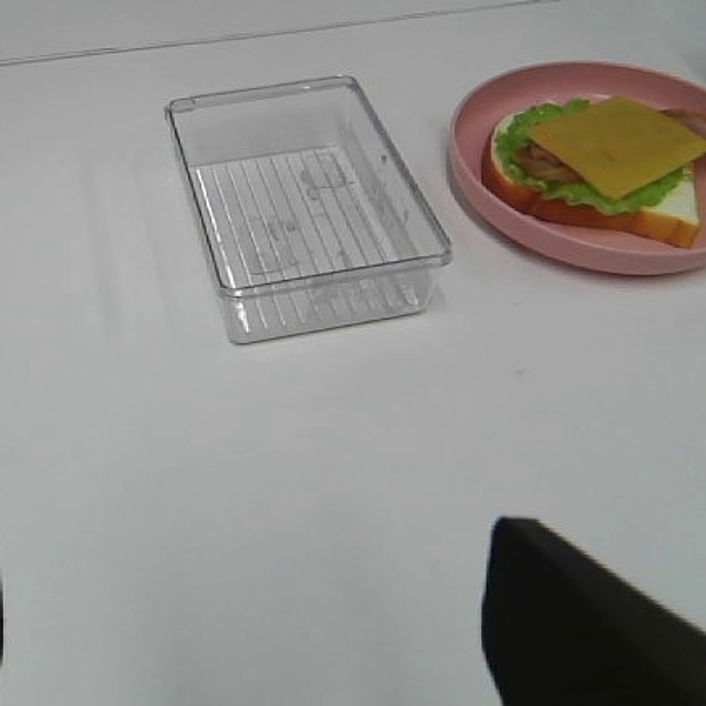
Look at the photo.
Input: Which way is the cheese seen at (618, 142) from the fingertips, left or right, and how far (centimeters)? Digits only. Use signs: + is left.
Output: -21.6
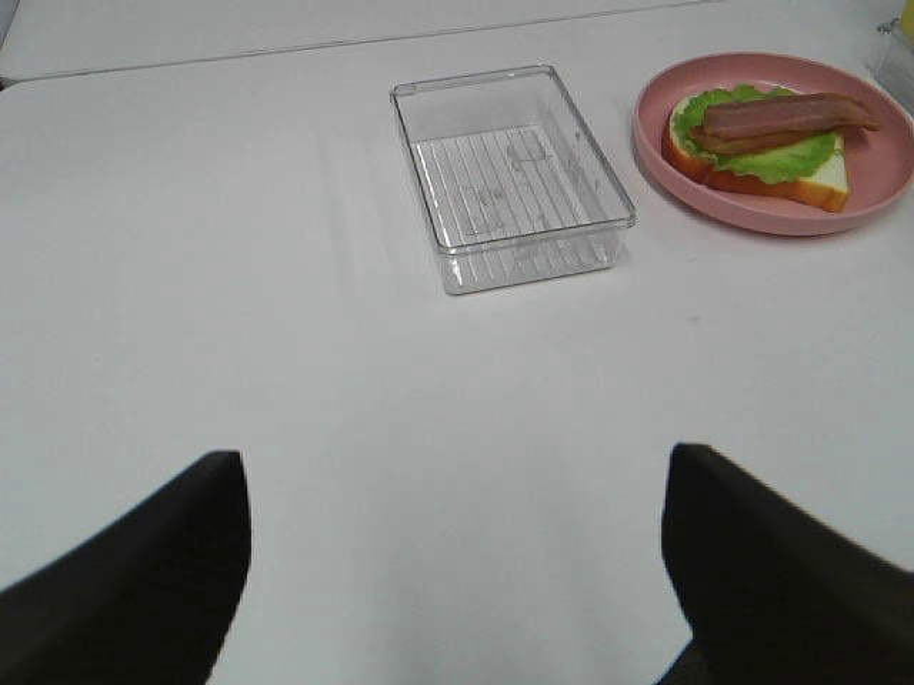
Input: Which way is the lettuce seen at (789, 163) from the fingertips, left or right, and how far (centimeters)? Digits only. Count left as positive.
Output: -21.4
